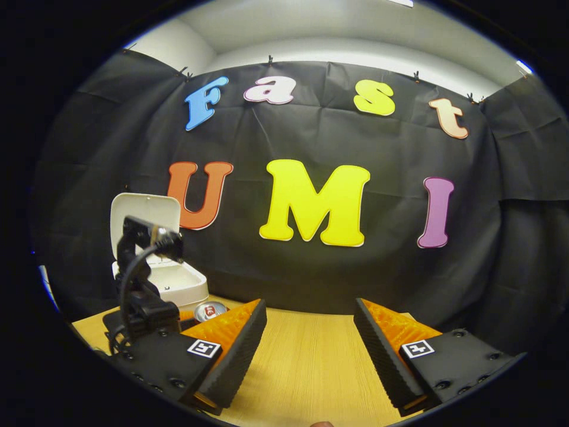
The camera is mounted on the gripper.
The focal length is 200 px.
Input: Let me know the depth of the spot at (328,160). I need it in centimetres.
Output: 65.1 cm
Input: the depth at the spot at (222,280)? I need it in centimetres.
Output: 69.9 cm
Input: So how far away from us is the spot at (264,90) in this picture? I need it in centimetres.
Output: 72.1 cm
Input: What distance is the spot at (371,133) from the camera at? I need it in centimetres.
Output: 62.9 cm
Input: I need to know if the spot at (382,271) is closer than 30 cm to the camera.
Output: no
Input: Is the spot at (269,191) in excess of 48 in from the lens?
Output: no
